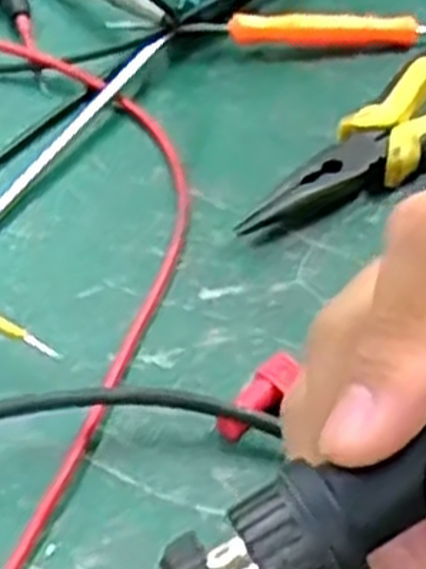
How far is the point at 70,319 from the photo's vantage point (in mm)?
320

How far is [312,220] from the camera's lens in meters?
0.35

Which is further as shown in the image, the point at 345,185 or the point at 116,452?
the point at 345,185

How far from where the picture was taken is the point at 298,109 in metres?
0.40

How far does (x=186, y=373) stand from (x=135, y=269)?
0.04 m

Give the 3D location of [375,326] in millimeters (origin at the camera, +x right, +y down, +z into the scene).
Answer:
(28, 7, 176)

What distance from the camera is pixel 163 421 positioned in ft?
0.97

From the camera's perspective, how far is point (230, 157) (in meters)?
0.37

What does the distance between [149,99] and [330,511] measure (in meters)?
0.25

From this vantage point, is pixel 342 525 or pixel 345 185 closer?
pixel 342 525

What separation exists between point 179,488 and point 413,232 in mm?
137

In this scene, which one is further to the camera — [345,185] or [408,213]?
[345,185]

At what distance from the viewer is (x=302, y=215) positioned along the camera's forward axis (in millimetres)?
346

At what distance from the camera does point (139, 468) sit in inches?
11.30

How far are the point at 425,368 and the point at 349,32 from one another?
270mm

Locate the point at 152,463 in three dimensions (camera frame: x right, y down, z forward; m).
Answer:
(-0.017, 0.051, 0.288)

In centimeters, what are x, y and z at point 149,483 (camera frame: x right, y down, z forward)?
(-1.8, 5.6, 28.4)

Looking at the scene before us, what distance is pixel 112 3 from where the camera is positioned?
0.42m

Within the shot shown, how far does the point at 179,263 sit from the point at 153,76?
0.10 meters

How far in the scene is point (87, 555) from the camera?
269 mm

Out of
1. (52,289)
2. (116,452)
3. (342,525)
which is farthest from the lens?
(52,289)

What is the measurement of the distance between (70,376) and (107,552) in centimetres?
5.9

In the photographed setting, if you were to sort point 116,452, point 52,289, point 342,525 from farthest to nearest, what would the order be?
point 52,289
point 116,452
point 342,525
